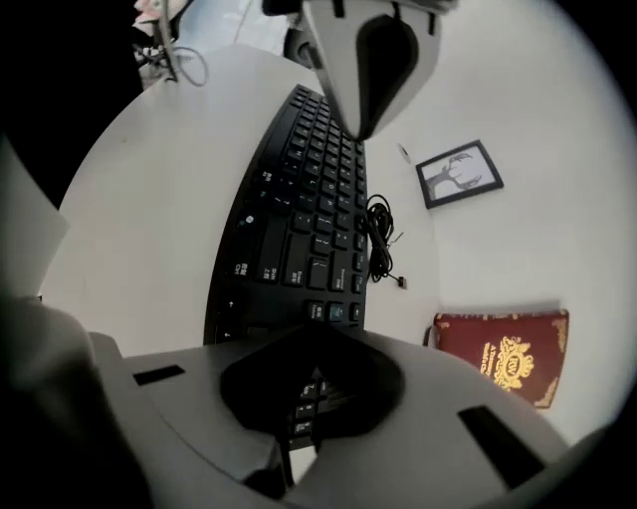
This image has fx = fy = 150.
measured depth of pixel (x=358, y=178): 147 mm.
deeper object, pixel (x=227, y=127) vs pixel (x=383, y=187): Pixel (x=383, y=187).
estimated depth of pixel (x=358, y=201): 139 mm.
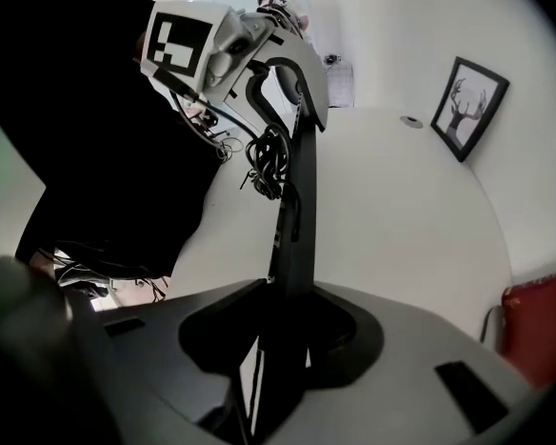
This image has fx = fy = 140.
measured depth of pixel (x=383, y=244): 156 mm.
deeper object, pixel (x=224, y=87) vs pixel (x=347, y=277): Pixel (x=347, y=277).
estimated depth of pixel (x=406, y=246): 144 mm.
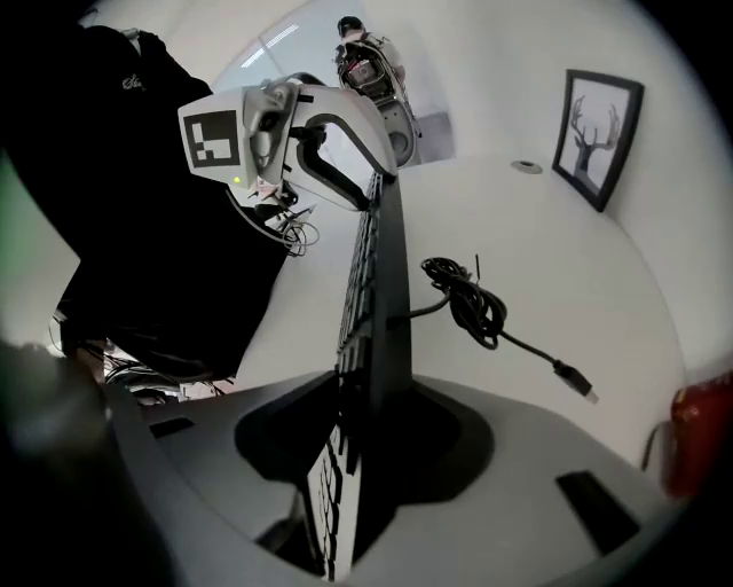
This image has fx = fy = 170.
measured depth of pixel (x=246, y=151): 106 mm.
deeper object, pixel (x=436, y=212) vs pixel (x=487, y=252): Pixel (x=436, y=212).
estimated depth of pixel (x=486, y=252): 174 mm.
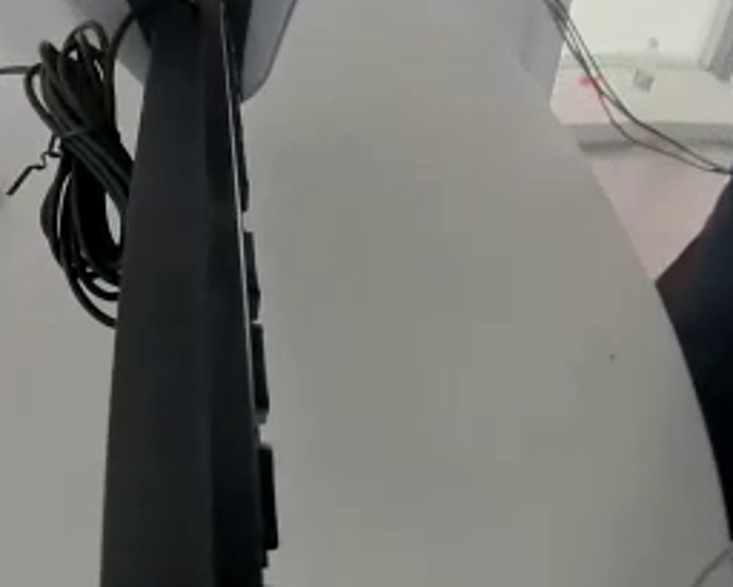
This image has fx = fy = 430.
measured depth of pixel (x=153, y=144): 101 mm.
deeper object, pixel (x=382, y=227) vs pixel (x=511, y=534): Pixel (x=382, y=227).
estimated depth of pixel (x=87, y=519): 173 mm.
